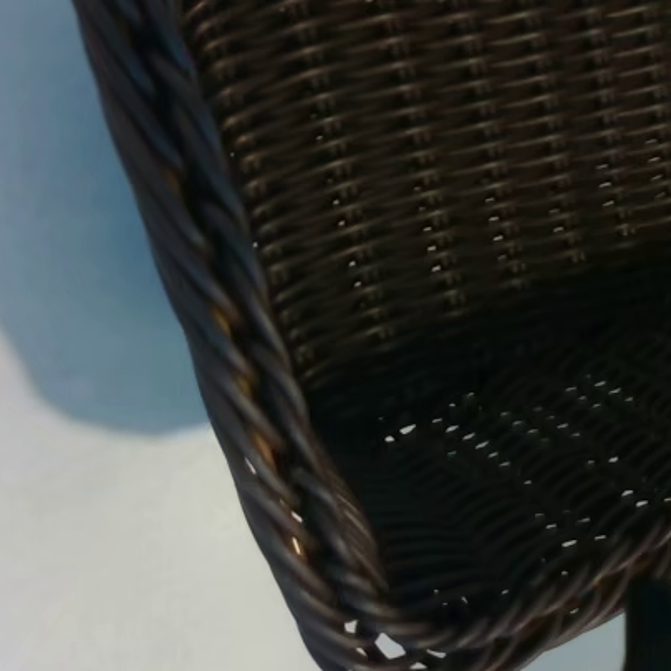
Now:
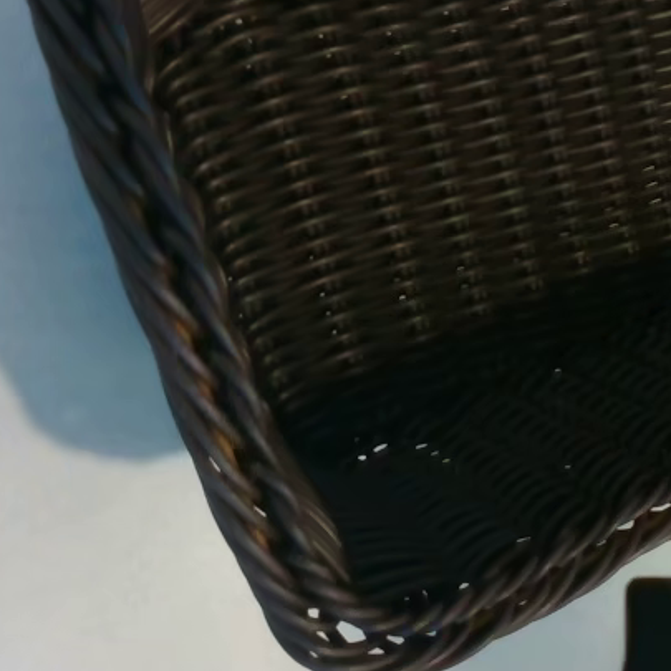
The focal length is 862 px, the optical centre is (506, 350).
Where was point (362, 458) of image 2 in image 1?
[389, 439]
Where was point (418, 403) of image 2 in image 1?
[449, 382]
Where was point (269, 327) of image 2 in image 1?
[295, 298]
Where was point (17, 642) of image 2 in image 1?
[20, 627]
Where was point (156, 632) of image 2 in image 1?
[167, 616]
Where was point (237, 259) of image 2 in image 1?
[264, 224]
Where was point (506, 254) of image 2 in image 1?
[547, 224]
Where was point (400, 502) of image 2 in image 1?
[434, 494]
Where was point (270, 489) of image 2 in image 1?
[311, 495]
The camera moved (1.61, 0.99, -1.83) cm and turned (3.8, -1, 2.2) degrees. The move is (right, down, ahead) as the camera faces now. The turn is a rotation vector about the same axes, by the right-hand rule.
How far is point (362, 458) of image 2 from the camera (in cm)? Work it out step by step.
In image 1: (389, 439)
Lens distortion: small
With the camera's turn undone = (389, 439) rotated by (-3.8, 1, -2.2) degrees = (408, 501)
Shift in x = 408 - 362 = 46 px
Pixels from centre = 408 - 506 = -98 px
Depth = (focal length × move right - pixels from centre × move ahead) / shift = (862 × 1.61 - (-98) × (-1.83)) / 46 = (1387.82 - 179.34) / 46 = 1208.48 / 46 = 26.3 cm
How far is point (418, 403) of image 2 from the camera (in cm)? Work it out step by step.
In image 1: (449, 382)
Lens distortion: small
With the camera's turn undone = (449, 382) rotated by (-3.8, 1, -2.2) degrees = (466, 441)
Shift in x = 466 - 418 = 48 px
Pixels from centre = 466 - 506 = -40 px
Depth = (focal length × move right - pixels from centre × move ahead) / shift = (862 × 1.61 - (-40) × (-1.83)) / 48 = (1387.82 - 73.2) / 48 = 1314.62 / 48 = 27.4 cm
